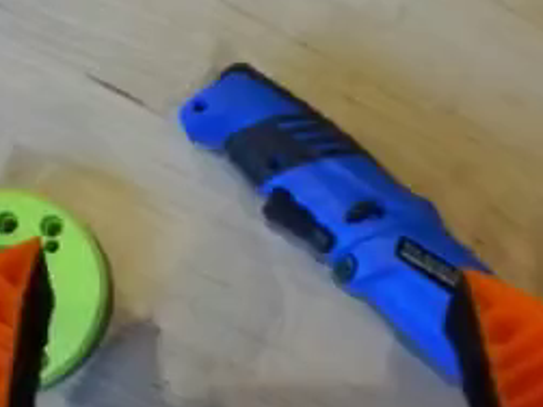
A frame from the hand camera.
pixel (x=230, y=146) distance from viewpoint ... 35 cm
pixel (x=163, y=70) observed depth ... 38 cm
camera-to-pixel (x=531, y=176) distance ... 39 cm
